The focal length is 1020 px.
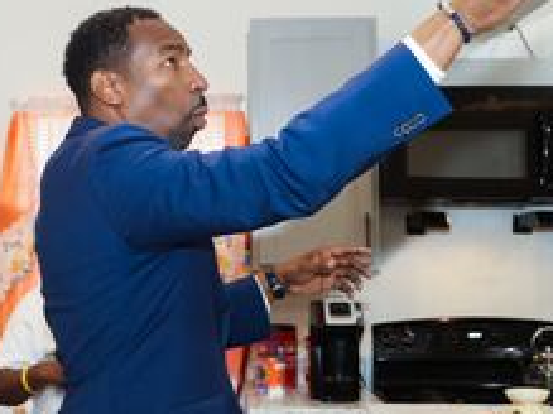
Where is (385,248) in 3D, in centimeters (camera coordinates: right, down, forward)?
(40, 16, 395)

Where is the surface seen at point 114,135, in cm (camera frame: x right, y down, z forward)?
(-23, -10, 146)

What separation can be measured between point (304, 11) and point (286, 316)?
1.17 metres

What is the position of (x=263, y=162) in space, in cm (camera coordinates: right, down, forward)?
(-2, -5, 126)

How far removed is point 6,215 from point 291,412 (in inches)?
52.1

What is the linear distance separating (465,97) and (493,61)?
0.20 meters

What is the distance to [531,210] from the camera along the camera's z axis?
156 inches

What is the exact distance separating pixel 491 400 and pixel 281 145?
2.65m

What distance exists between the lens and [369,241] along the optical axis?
374 centimetres

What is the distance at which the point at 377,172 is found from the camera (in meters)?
3.56

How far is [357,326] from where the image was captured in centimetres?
353

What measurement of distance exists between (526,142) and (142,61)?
86.2 inches

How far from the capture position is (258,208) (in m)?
1.28

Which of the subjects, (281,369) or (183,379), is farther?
(281,369)

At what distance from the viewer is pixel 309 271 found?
2.30 m

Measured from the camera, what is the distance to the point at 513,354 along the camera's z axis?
386cm

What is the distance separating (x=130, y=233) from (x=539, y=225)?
2.77 metres

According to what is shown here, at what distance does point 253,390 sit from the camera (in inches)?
144

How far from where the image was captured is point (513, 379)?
382 centimetres

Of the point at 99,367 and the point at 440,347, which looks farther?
the point at 440,347

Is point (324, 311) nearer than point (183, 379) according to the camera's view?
No
